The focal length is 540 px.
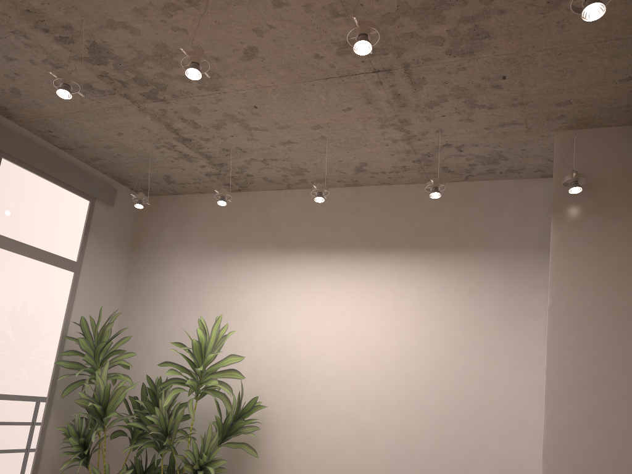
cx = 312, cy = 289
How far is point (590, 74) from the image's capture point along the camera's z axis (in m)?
2.89

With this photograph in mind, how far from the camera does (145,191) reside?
18.2ft

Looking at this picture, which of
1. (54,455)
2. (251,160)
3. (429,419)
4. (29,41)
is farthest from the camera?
(54,455)

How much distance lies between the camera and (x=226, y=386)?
4258mm

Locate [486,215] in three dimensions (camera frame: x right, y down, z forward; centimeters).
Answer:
(136, -58, 425)

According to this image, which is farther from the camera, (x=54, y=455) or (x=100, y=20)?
(x=54, y=455)

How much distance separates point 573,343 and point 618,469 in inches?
27.8

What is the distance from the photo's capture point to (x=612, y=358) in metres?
3.06

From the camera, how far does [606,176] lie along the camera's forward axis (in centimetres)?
330

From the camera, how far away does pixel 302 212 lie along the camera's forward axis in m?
4.92

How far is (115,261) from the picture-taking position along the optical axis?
17.8ft

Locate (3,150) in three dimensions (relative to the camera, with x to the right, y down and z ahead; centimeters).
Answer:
(-240, -109, 424)

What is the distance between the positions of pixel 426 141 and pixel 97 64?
221 centimetres

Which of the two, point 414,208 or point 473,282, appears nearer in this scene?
point 473,282

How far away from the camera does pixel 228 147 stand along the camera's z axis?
14.1 ft

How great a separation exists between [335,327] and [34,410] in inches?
104

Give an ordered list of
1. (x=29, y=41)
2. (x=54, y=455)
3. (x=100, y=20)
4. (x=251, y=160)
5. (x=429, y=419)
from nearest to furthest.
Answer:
1. (x=100, y=20)
2. (x=29, y=41)
3. (x=429, y=419)
4. (x=251, y=160)
5. (x=54, y=455)

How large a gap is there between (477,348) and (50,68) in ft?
11.5

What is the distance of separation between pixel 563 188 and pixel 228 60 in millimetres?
2172

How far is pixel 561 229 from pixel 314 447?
2454 millimetres

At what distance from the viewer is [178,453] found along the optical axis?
4851 millimetres

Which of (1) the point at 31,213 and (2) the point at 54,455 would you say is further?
(2) the point at 54,455

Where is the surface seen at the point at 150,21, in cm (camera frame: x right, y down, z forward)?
(-86, -144, 291)
